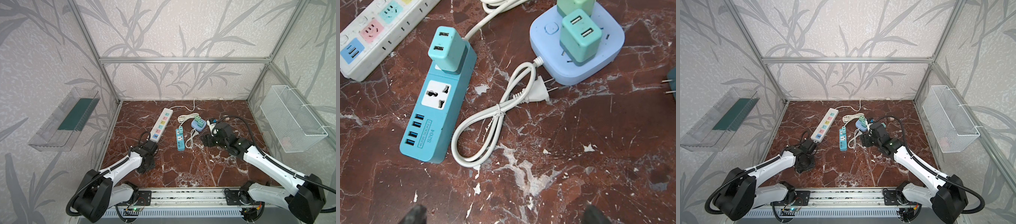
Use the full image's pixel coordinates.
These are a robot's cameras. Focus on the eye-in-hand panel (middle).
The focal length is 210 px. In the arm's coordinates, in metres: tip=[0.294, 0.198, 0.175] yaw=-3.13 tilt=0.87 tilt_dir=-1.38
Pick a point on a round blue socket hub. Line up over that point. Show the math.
Round blue socket hub: at (608, 48)
Going straight down, the gripper lands at: (529, 196)
Error right in the image ≈ 0.106 m
Error up in the image ≈ 0.153 m
Image right, in the arm's axes = (cos(yaw), sin(yaw)) = (cos(-3.13), sin(-3.13)) = (-1.000, -0.012)
Image up, in the arm's axes = (-sin(yaw), cos(yaw)) = (0.012, -1.000)
Move = error right × image right + error up × image up = 0.106 × (-1.000, -0.012) + 0.153 × (0.012, -1.000) = (-0.104, -0.154) m
Target = tip + move = (0.294, 0.198) + (-0.104, -0.154) = (0.190, 0.044) m
Distance to move = √((-0.104)² + (-0.154)²) = 0.186 m
Lined up already (within 0.02 m)? 0.186 ≥ 0.02, so no
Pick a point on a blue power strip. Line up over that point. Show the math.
Blue power strip: at (441, 100)
Going straight down, the gripper lands at: (529, 196)
Error right in the image ≈ -0.106 m
Error up in the image ≈ 0.109 m
Image right, in the arm's axes = (cos(yaw), sin(yaw)) = (cos(-3.13), sin(-3.13)) = (-1.000, -0.012)
Image up, in the arm's axes = (-sin(yaw), cos(yaw)) = (0.012, -1.000)
Move = error right × image right + error up × image up = -0.106 × (-1.000, -0.012) + 0.109 × (0.012, -1.000) = (0.107, -0.108) m
Target = tip + move = (0.294, 0.198) + (0.107, -0.108) = (0.401, 0.090) m
Distance to move = √(0.107² + (-0.108)²) = 0.152 m
Lined up already (within 0.02 m)? 0.152 ≥ 0.02, so no
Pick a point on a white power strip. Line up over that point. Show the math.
White power strip: at (404, 3)
Going straight down, the gripper lands at: (529, 196)
Error right in the image ≈ -0.186 m
Error up in the image ≈ 0.272 m
Image right, in the arm's axes = (cos(yaw), sin(yaw)) = (cos(-3.13), sin(-3.13)) = (-1.000, -0.012)
Image up, in the arm's axes = (-sin(yaw), cos(yaw)) = (0.012, -1.000)
Move = error right × image right + error up × image up = -0.186 × (-1.000, -0.012) + 0.272 × (0.012, -1.000) = (0.189, -0.270) m
Target = tip + move = (0.294, 0.198) + (0.189, -0.270) = (0.483, -0.072) m
Distance to move = √(0.189² + (-0.270)²) = 0.330 m
Lined up already (within 0.02 m)? 0.330 ≥ 0.02, so no
